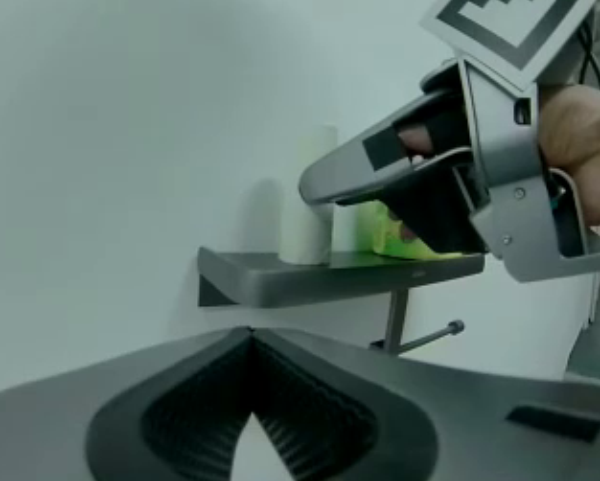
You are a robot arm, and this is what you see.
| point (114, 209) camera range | 18.2 cm |
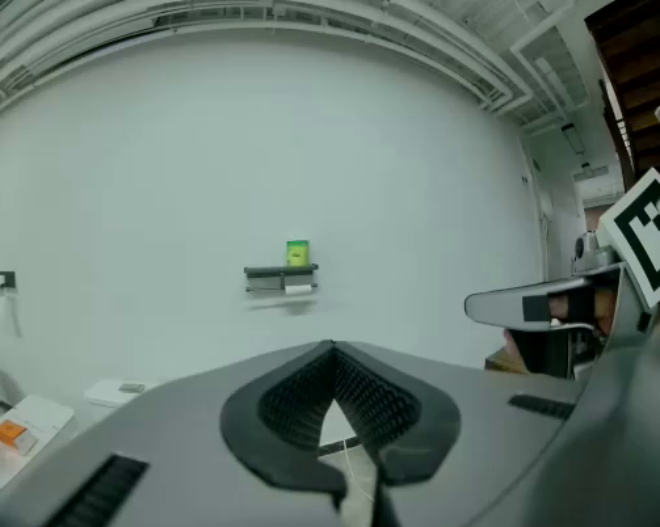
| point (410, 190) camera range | 106.0 cm |
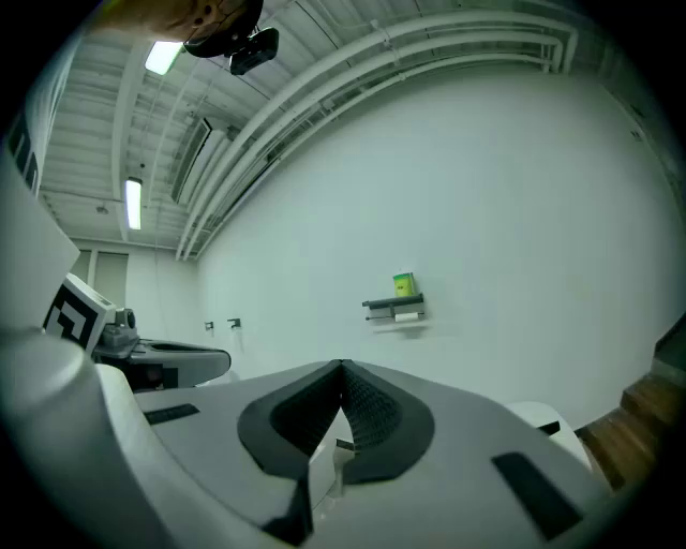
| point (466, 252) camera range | 64.9 cm |
